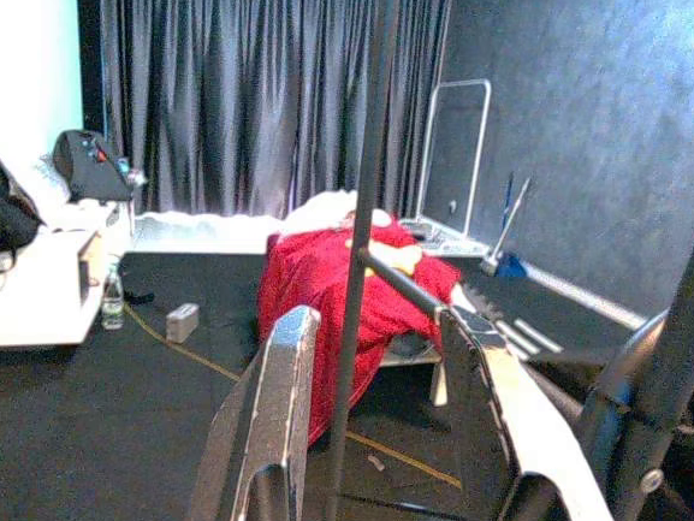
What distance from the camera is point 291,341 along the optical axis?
93 mm

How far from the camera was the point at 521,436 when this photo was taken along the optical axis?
69 millimetres

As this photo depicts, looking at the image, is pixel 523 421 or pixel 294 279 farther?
pixel 294 279

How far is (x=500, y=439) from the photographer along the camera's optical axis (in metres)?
0.072

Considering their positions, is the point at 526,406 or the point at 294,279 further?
the point at 294,279

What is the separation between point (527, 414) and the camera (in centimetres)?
7.2

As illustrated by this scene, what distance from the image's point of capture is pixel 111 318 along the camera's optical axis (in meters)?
1.990

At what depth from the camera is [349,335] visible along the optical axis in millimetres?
743

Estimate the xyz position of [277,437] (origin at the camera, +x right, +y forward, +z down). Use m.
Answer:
(-0.010, 0.071, 0.025)

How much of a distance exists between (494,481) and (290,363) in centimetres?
3.7

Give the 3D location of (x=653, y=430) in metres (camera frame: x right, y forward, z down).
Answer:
(0.136, 0.216, 0.075)

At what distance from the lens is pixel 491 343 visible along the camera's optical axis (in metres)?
0.086

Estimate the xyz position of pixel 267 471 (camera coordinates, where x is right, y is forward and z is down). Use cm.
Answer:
(-1.1, 6.6, 2.8)

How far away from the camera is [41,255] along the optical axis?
151.2 centimetres

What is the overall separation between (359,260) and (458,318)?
1.952 feet

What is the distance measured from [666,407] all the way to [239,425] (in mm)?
215

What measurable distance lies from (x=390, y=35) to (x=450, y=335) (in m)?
0.596

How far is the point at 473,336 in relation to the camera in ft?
0.294

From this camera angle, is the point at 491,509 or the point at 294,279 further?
the point at 294,279

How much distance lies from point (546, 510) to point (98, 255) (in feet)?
7.230
